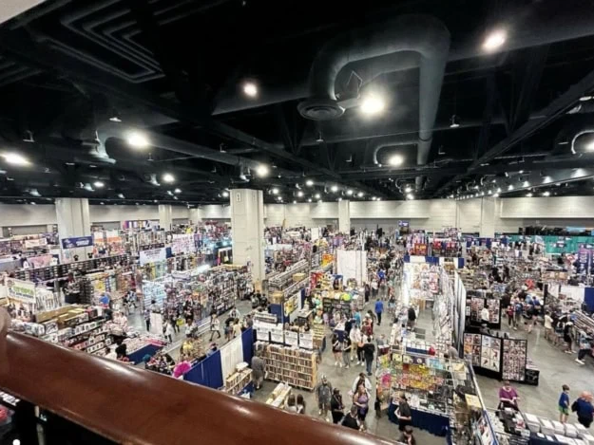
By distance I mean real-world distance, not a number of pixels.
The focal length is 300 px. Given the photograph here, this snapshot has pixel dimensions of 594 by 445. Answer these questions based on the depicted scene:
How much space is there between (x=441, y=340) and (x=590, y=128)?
20.5 ft

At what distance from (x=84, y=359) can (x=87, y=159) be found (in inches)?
327

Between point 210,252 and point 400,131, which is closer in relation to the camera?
point 400,131

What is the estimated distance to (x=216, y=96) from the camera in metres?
4.39

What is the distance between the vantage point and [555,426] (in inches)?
227

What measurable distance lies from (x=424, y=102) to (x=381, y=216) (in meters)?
31.8

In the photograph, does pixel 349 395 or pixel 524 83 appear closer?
pixel 524 83

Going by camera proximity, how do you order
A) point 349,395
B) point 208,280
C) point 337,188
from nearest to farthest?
point 349,395 < point 208,280 < point 337,188

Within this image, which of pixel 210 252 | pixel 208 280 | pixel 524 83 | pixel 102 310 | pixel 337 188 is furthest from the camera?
pixel 210 252

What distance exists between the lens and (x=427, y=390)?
727cm

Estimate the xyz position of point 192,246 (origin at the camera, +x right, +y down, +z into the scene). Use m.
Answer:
(-6.75, 1.53, 19.35)

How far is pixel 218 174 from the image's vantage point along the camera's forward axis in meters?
12.4

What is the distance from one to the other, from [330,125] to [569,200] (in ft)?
103

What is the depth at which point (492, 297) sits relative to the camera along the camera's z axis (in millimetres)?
12230

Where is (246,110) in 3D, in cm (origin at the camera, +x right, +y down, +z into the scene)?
(-97, -216, 578)

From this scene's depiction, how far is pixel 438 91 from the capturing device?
3.83m

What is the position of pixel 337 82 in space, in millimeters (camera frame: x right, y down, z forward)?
(472, -1623, 3458)

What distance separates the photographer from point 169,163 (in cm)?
1057

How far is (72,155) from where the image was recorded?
23.4 feet

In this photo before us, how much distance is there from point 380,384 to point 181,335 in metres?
8.19

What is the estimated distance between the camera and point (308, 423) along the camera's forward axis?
61 cm

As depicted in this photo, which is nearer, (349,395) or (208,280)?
(349,395)

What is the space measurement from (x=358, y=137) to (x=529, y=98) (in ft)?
10.5
